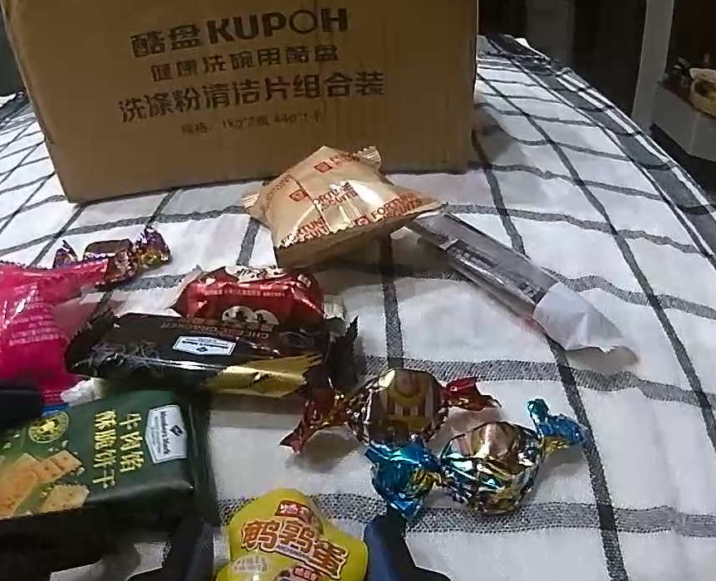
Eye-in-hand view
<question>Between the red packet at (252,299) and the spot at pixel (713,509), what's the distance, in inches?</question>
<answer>Approximately 6.6 inches.</answer>
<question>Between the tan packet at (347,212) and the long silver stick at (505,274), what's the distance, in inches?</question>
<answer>Approximately 2.5 inches.</answer>
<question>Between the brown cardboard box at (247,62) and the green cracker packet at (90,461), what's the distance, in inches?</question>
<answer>Approximately 7.6 inches.</answer>
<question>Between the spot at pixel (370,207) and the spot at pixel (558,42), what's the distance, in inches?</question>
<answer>Approximately 140.4 inches.</answer>
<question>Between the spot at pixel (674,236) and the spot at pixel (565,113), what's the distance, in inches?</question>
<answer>Approximately 6.9 inches.</answer>
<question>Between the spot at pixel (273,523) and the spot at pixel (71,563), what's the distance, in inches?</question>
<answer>Approximately 2.0 inches.</answer>
